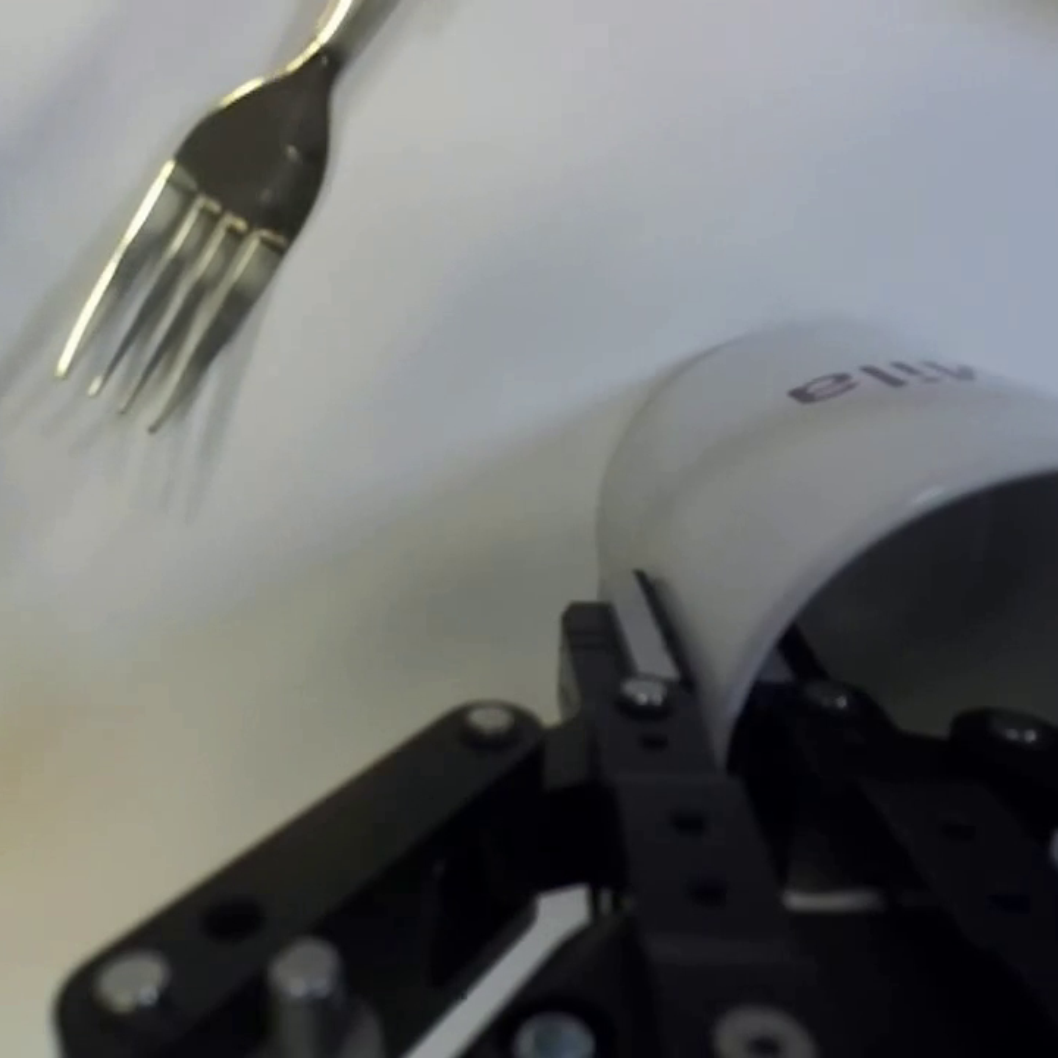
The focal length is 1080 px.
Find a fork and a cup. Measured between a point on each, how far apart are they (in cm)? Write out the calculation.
Fork: pixel (222, 215), depth ≈ 20.2 cm
Cup: pixel (1013, 556), depth ≈ 20.7 cm
Difference in the image plane ≈ 16.4 cm
Depth difference = 20.7 − 20.2 = 0.5 cm
Straight-line distance = √(difference in the image plane² + depth difference²) = √(16.4² + 0.5²) = 16.4 cm
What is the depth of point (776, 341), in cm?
20.0
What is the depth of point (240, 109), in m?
0.197
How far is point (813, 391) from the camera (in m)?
0.166
